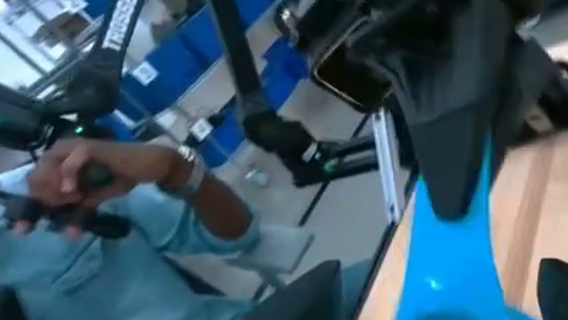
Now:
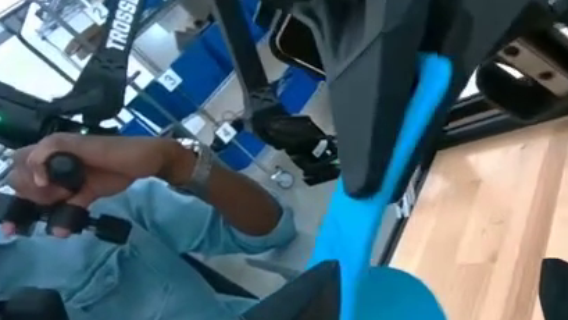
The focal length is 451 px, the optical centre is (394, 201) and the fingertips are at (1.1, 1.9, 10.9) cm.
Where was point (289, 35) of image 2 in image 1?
[328, 64]
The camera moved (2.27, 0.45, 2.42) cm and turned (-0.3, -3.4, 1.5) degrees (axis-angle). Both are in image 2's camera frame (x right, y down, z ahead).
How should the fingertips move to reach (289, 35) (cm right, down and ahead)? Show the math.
Match in image 1: (328, 64)
Lens distortion: small
Corrected for the turn = (328, 64) rotated by (0.3, 3.4, -1.5) degrees = (351, 64)
Disparity in x = 351 - 289 = 62 px
Pixels from centre = 351 - 394 = -43 px
Depth = (focal length * move right - pixels from centre * move ahead) / disparity = (451 * 2.27 - (-43) * 2.42) / 62 = (1023.77 - (-104.06)) / 62 = 1127.83 / 62 = 18.2 cm
Right of the camera = (x - centre x) * depth / focal length = (289 - 394) * 18.2 / 451 = -4.2 cm
Down from the camera = (y - centre y) * depth / focal length = (35 - 201) * 18.2 / 451 = -6.7 cm
From the fingertips = (right, down, depth) - fingertips = (-4.2, -6.7, 18.2) - (1.1, 1.9, 10.9) = (-5.3, -8.6, 7.3) cm
Between the fingers? no
